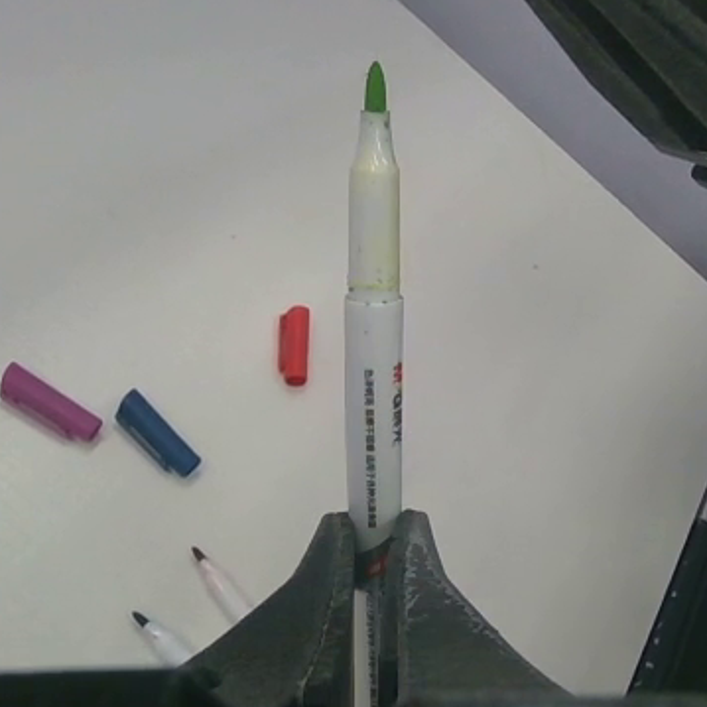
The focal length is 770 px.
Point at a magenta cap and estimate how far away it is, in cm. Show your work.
Pixel: (24, 388)
Edge pixels: (2, 377), (93, 436)
Apparent size = sqrt((93 - 2)**2 + (436 - 377)**2) = 108 px
Physical size ~ 4.1 cm
Distance = focal length * physical size / apparent size = 770 * 4.1 / 108 = 29.2 cm
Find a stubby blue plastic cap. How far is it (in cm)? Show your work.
Pixel: (138, 418)
Edge pixels: (122, 402), (192, 471)
Apparent size = sqrt((192 - 122)**2 + (471 - 402)**2) = 98 px
Physical size ~ 4.0 cm
Distance = focal length * physical size / apparent size = 770 * 4.0 / 98 = 31.4 cm
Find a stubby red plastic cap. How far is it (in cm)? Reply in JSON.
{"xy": [296, 323], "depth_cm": 37.6}
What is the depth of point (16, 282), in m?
0.328
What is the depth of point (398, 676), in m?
0.076
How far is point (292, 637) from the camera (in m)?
0.088
